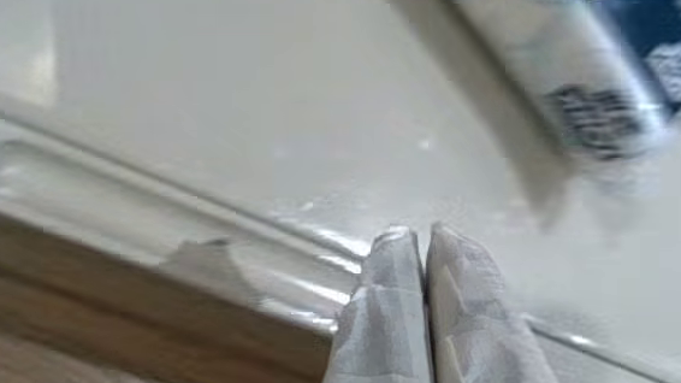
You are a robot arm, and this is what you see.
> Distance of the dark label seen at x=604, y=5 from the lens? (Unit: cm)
I'd say 16.4 cm.
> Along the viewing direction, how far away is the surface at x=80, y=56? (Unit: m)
Maybe 0.170 m.
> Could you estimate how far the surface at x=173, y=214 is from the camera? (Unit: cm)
The surface at x=173, y=214 sits about 17.2 cm away.
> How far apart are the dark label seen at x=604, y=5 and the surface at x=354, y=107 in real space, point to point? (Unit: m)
I get 0.059 m.
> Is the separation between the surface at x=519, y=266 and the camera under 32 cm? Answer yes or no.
Yes.
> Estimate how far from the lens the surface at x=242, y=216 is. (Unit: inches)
Looks like 7.0 in.
